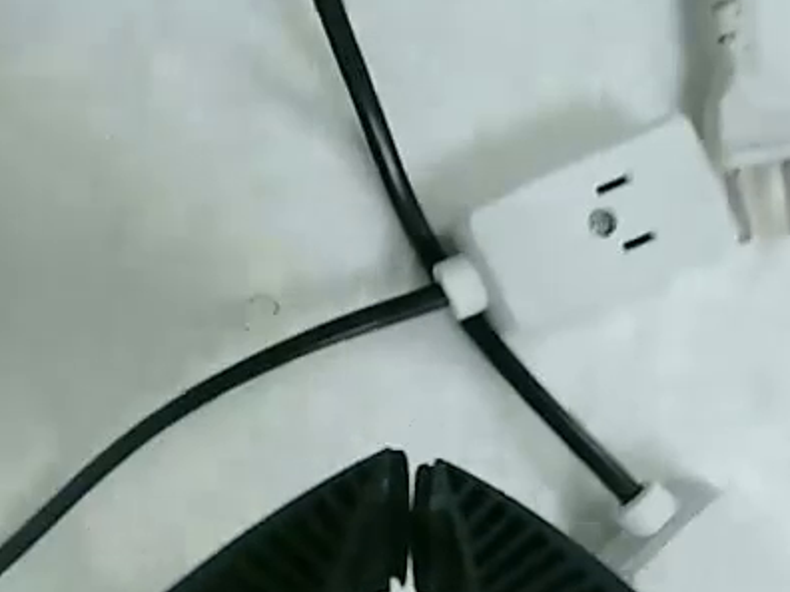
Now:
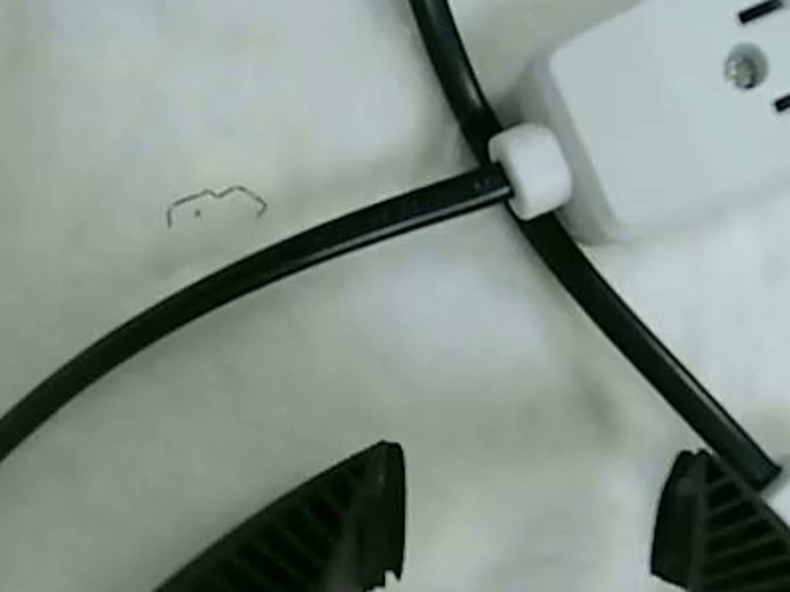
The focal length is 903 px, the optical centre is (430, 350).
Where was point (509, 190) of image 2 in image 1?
[446, 301]
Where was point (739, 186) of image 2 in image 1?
[600, 300]
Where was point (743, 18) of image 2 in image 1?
[600, 190]
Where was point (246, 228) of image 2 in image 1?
[267, 321]
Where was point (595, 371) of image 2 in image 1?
[513, 420]
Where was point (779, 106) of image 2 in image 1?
[626, 247]
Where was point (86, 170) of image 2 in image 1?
[155, 285]
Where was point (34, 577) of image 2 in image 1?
[118, 570]
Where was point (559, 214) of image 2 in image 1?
[483, 314]
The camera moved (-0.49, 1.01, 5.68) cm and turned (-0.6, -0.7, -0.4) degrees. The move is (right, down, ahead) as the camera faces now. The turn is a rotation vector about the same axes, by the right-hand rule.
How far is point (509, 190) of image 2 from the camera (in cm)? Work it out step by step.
Match in image 1: (446, 301)
Lens distortion: small
Corrected for the turn = (446, 301) rotated by (0.6, 0.7, 0.4) degrees = (457, 292)
Shift in y = 292 - 190 = 102 px
Pixels from centre = 292 - 350 = -58 px
Depth = (focal length × move down - pixels from centre × move ahead) / shift = (903 × 1.01 - (-58) × 5.68) / 102 = (912.03 - (-329.44)) / 102 = 1241.47 / 102 = 12.2 cm
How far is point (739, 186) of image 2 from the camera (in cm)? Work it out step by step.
Match in image 1: (600, 300)
Lens distortion: small
Corrected for the turn = (600, 300) rotated by (0.6, 0.7, 0.4) degrees = (612, 292)
Shift in x = 612 - 739 = -127 px
Pixels from centre = 612 - 430 = 182 px
Depth = (focal length × move right - pixels from centre × move ahead) / shift = (903 × (-0.49) - 182 × 5.68) / (-127) = (-442.47 - 1033.76) / (-127) = -1476.23 / (-127) = 11.6 cm
